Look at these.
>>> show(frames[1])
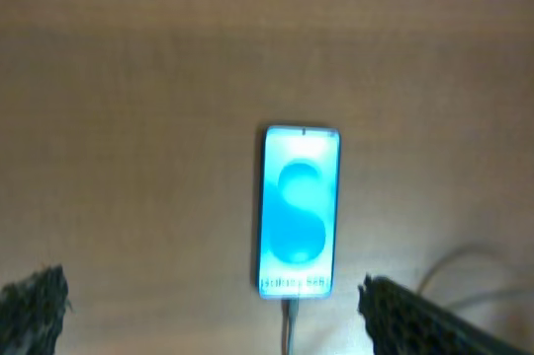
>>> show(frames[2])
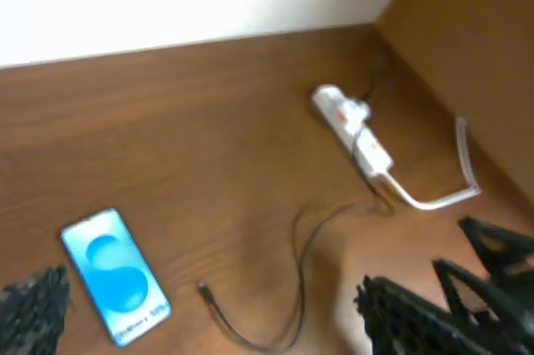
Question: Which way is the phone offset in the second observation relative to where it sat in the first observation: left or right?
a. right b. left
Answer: b

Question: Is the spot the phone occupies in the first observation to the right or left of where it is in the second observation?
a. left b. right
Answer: b

